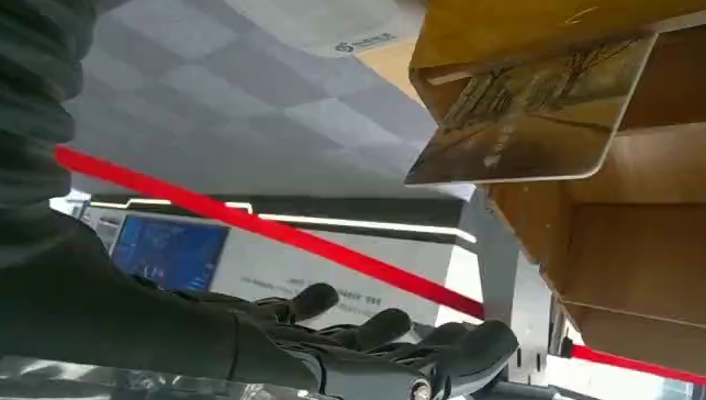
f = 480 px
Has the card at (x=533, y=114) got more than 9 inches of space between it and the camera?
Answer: no
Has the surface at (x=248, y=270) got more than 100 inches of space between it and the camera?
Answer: yes
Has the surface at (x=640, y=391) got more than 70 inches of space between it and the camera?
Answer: yes
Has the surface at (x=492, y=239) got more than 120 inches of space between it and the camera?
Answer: no
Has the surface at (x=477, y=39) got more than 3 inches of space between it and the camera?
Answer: yes
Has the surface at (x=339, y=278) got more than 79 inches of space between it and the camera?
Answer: yes
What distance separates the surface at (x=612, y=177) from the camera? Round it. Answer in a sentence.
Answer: The surface at (x=612, y=177) appears at a camera distance of 8 inches.
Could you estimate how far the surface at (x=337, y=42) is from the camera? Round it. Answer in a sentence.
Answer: The surface at (x=337, y=42) lies at roughly 9 inches from the camera.
